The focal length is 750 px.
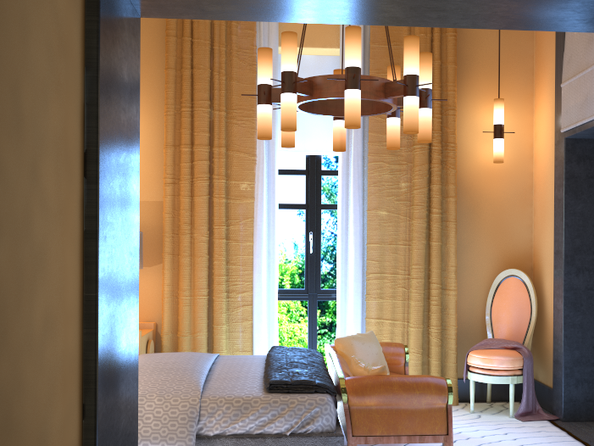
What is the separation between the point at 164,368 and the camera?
437 centimetres

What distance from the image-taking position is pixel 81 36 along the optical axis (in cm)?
209

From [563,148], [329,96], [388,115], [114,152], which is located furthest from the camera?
[563,148]

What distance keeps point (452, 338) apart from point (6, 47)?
515 cm

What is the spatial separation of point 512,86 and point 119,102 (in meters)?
4.79

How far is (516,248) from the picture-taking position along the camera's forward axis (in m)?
6.39

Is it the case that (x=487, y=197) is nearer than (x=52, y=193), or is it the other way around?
(x=52, y=193)

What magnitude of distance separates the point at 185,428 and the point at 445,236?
3.16m

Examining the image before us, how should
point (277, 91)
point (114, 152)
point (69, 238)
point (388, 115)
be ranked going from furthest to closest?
point (388, 115) → point (277, 91) → point (114, 152) → point (69, 238)

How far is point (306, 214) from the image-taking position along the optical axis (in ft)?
21.7

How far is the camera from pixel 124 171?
244 centimetres

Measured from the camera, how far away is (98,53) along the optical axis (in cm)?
211

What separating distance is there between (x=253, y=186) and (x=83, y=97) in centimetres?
412

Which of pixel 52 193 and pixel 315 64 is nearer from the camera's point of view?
pixel 52 193

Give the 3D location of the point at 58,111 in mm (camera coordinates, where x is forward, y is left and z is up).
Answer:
(1877, 574, 269)

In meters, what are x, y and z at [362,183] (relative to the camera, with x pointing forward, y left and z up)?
(6.25, -0.54, 0.33)

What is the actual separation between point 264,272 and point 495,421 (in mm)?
2176

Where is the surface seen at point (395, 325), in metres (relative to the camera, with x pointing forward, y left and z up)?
(6.22, -0.82, -0.85)

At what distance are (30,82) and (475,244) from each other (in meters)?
5.18

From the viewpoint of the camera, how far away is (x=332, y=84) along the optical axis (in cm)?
421

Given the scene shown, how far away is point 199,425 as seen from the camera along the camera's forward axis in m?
3.86

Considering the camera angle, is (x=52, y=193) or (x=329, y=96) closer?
(x=52, y=193)

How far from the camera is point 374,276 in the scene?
20.4 ft
